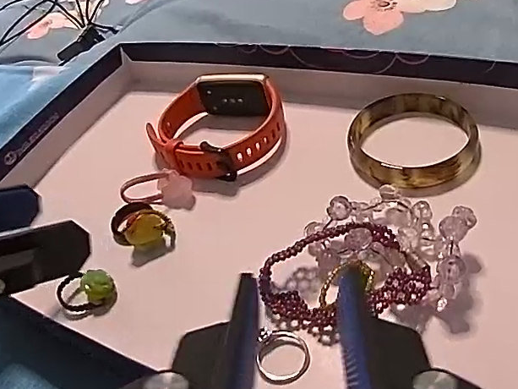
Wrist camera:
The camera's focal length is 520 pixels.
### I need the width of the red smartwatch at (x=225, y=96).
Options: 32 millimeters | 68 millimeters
68 millimeters

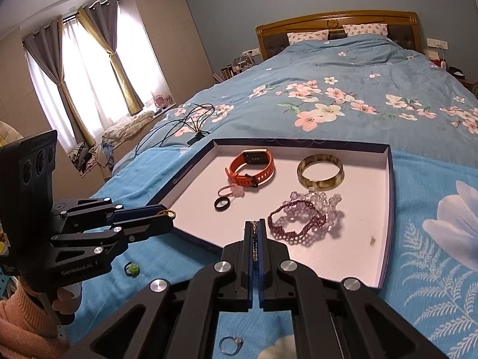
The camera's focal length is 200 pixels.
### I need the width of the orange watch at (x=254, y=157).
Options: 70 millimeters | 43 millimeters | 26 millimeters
70 millimeters

